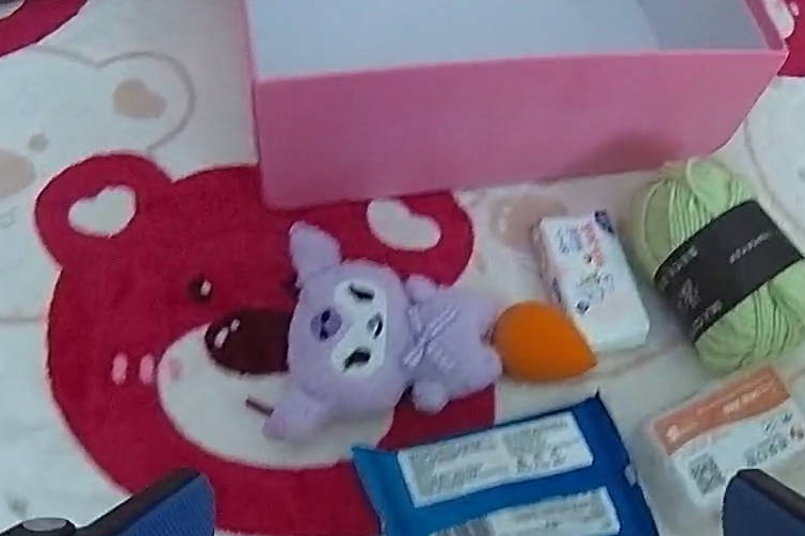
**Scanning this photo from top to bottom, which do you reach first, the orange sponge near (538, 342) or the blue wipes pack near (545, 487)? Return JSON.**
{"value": "the orange sponge"}

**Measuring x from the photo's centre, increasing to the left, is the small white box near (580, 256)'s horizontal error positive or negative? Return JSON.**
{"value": "negative"}

